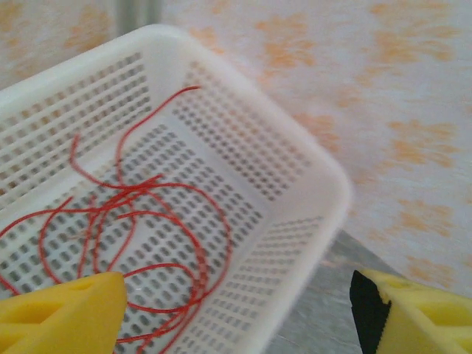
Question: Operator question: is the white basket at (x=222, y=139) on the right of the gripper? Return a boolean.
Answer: False

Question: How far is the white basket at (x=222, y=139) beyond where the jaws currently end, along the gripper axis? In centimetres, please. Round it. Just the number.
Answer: 25

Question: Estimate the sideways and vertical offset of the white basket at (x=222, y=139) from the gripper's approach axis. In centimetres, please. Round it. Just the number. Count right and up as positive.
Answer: [-2, -4]

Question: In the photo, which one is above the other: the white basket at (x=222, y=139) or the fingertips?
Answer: The white basket at (x=222, y=139)

